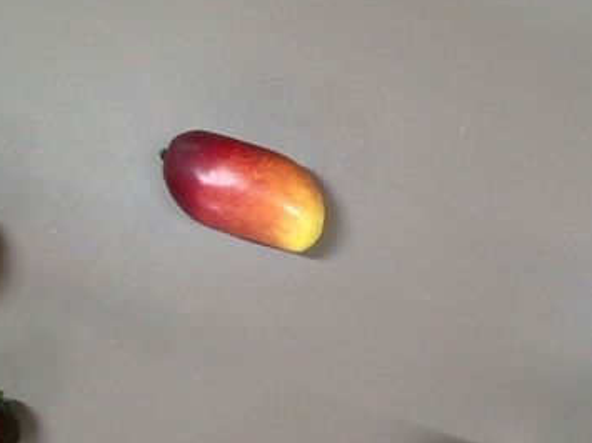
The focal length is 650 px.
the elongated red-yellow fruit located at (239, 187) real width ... 5.9 cm.
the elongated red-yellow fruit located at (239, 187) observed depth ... 42.5 cm.
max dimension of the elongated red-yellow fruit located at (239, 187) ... 11.4 cm.
